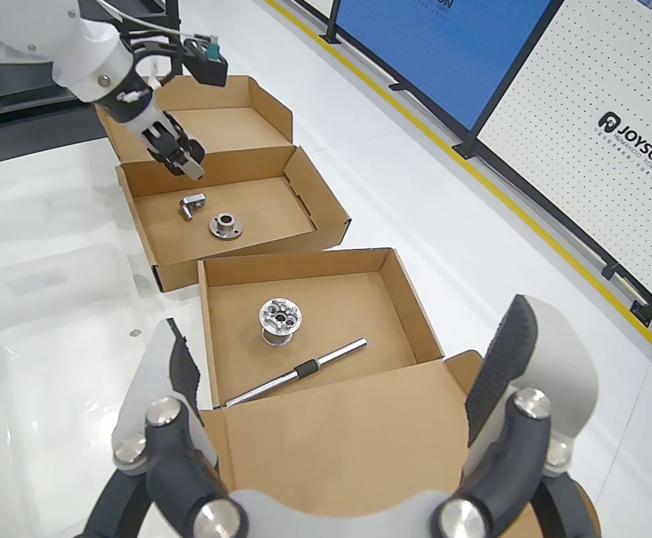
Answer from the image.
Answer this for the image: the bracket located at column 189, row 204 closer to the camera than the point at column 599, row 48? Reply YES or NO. YES
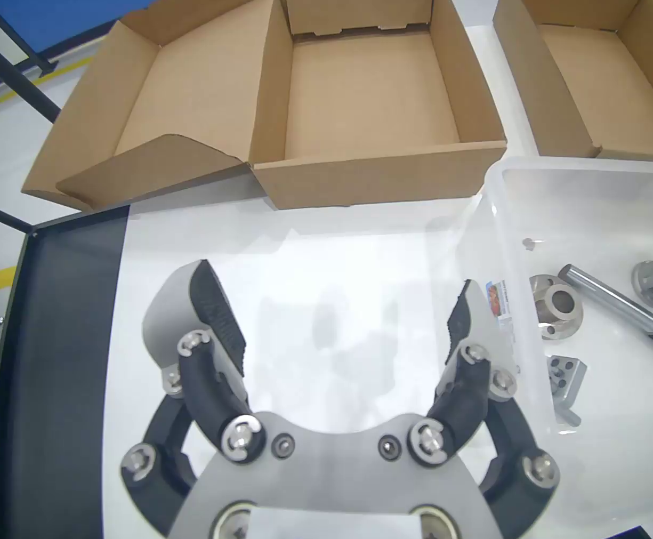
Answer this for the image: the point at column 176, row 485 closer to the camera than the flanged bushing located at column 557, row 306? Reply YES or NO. YES
